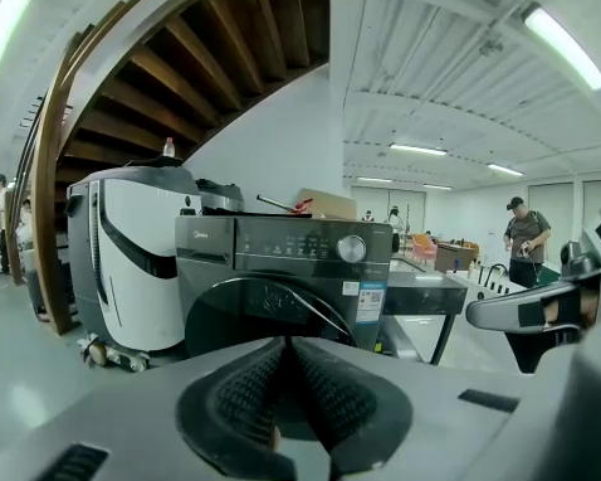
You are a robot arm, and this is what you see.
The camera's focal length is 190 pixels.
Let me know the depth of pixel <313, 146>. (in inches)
77.5

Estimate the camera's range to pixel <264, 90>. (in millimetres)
1763

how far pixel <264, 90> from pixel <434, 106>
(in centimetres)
268.9

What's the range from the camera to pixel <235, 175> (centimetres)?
195.0

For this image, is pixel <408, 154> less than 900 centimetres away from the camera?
yes

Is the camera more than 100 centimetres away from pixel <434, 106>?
yes

